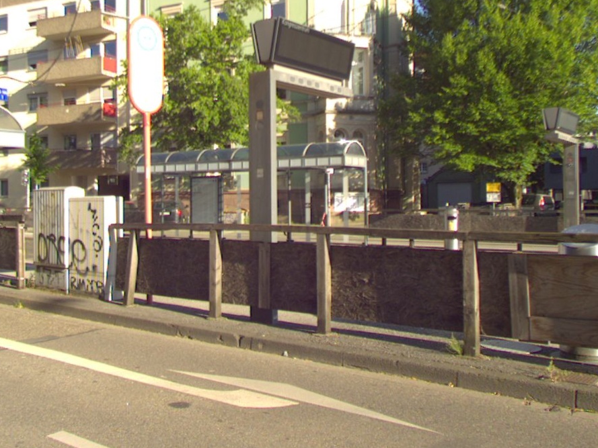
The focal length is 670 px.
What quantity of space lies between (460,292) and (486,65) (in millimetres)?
25324

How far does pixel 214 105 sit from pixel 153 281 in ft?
75.4

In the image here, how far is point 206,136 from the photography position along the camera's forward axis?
1275 inches

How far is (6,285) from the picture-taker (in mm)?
9841

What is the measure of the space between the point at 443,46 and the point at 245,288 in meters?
26.0

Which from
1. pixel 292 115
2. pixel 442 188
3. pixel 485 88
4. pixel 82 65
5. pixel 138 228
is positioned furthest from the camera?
pixel 442 188

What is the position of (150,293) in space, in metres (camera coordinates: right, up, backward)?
(-1.81, -0.82, -8.04)

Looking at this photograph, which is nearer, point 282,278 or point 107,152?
point 282,278

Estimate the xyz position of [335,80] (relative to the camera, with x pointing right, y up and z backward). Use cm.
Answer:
(44, 171, -827)

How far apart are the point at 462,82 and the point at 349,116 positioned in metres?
6.98

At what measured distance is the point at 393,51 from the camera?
40.8 m

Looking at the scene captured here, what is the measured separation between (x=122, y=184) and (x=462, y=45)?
25.8m

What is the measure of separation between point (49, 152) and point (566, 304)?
136 ft

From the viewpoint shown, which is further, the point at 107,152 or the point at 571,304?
the point at 107,152

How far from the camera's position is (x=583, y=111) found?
31.7 meters

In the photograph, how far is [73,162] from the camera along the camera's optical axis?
3955 cm

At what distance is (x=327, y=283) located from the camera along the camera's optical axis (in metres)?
6.52

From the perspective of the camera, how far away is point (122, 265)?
8437 millimetres

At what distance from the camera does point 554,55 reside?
28.7 metres

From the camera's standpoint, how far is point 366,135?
3547 cm

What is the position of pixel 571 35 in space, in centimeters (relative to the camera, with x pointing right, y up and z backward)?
(1146, 784, -2985)

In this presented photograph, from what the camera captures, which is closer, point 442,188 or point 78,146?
point 78,146

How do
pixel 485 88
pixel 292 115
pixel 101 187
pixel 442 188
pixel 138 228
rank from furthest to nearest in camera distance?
1. pixel 442 188
2. pixel 101 187
3. pixel 292 115
4. pixel 485 88
5. pixel 138 228
